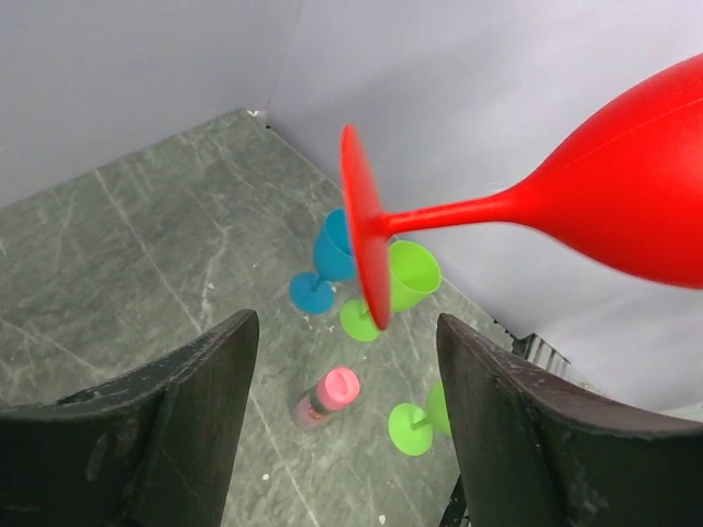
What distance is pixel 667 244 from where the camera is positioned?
0.127 meters

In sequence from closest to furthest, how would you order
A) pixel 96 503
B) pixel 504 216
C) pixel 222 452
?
1. pixel 96 503
2. pixel 222 452
3. pixel 504 216

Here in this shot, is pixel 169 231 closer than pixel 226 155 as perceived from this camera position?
Yes

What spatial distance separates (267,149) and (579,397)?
80.6cm

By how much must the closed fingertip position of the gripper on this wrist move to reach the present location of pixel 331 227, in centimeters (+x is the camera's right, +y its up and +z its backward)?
(-2.7, 7.0, -42.2)

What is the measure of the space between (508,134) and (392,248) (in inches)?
10.61

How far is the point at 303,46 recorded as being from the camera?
76.8 cm

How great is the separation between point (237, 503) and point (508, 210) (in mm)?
474

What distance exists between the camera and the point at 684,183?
11.8cm

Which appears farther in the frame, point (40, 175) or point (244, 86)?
point (244, 86)

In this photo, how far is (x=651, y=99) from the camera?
0.417 ft

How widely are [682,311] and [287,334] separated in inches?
24.51

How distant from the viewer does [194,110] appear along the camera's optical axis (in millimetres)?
735

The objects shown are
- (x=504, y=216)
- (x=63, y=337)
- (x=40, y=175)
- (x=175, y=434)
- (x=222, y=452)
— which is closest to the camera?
(x=175, y=434)

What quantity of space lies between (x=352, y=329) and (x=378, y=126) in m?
0.369

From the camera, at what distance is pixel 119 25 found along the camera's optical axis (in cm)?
49.7

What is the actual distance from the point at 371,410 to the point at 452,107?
1.594 feet

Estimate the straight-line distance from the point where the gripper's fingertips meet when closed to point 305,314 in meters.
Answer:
0.516

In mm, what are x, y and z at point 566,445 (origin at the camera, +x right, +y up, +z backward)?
(29, -24, -58)

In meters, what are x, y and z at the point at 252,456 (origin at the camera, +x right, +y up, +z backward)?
(-0.119, -0.229, -0.516)

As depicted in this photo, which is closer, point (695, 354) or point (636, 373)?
point (695, 354)

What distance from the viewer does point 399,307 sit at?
594 millimetres

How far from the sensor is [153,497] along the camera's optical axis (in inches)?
2.88

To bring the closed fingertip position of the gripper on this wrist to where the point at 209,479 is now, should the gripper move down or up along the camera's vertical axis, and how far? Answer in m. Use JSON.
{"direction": "down", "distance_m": 0.031}

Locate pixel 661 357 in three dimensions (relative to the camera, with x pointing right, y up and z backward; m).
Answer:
(0.541, -0.158, -0.739)

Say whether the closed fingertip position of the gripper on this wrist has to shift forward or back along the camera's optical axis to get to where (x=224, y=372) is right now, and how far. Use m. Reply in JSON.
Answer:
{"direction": "back", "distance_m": 0.038}

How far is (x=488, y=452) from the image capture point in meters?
0.092
